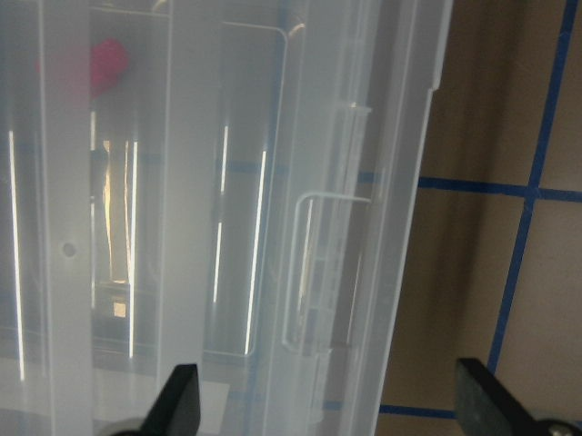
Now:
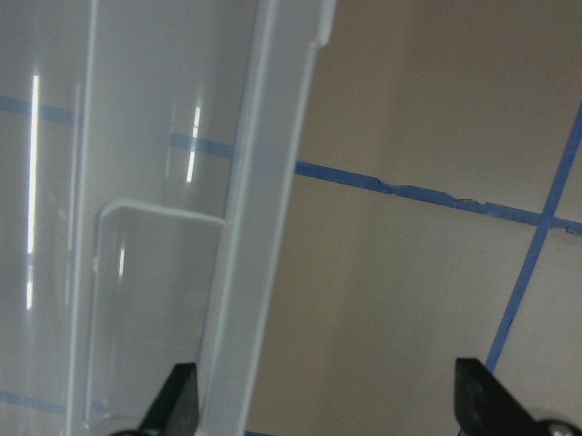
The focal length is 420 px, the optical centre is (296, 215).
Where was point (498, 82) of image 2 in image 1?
out of view
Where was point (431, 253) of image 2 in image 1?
out of view
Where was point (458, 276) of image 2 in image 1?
out of view
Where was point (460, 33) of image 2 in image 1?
out of view
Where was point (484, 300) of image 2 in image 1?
out of view
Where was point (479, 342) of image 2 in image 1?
out of view
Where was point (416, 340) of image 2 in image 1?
out of view
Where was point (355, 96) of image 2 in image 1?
out of view
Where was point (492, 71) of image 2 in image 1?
out of view
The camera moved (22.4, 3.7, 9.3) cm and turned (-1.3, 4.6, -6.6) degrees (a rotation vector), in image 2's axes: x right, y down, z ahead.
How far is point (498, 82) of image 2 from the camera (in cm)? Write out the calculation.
Same point in image 1: out of view, so can't triangulate
Depth ≈ 29.5 cm
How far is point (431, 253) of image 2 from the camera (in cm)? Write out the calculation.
Same point in image 1: out of view, so can't triangulate
Depth ≈ 32.6 cm
